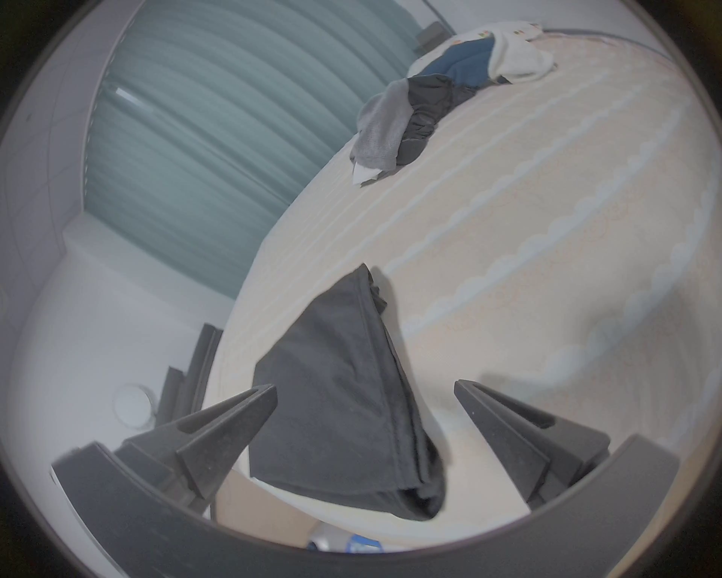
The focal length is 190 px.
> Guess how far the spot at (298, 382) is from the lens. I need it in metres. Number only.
0.204
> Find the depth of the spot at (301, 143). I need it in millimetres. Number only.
1191
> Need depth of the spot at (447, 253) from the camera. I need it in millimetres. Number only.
163
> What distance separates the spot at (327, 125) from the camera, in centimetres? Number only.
111.6
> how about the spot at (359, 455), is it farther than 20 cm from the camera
No
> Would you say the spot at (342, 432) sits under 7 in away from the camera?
Yes
